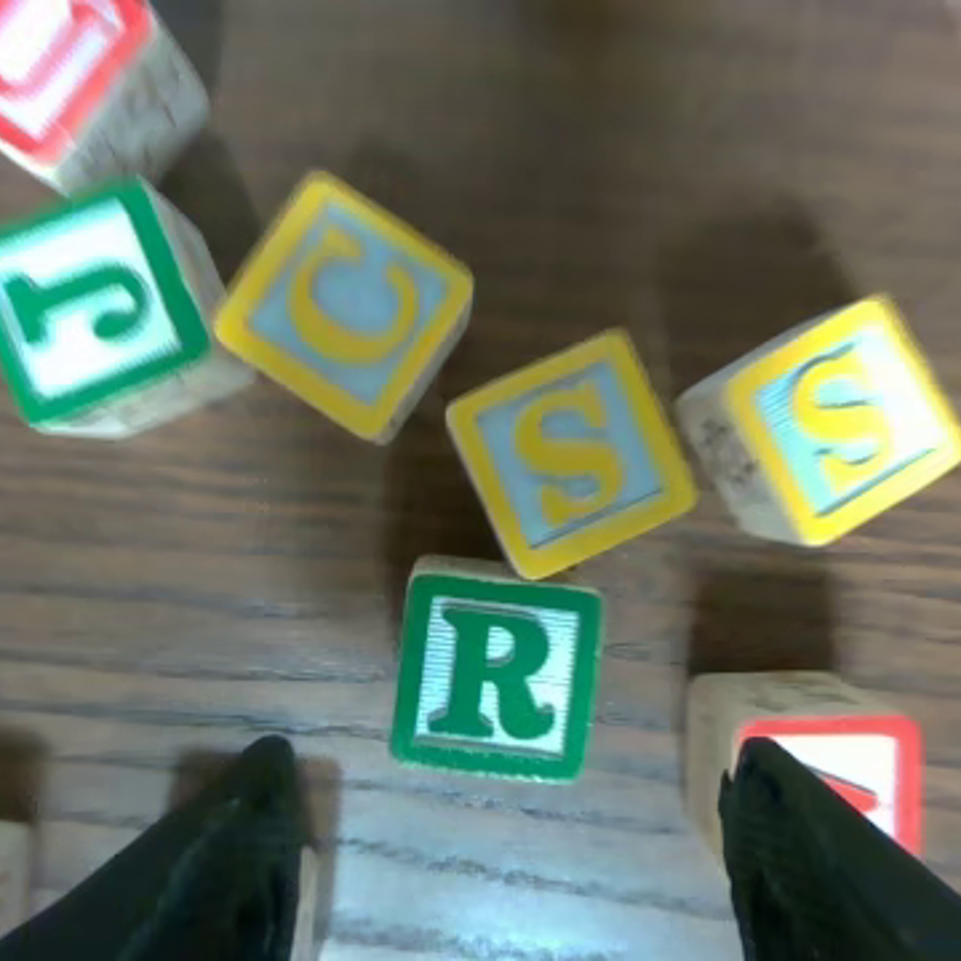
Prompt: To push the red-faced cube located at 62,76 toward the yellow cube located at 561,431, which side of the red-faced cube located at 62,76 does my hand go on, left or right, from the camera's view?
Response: left

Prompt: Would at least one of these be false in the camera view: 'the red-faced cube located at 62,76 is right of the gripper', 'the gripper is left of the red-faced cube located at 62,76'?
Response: yes

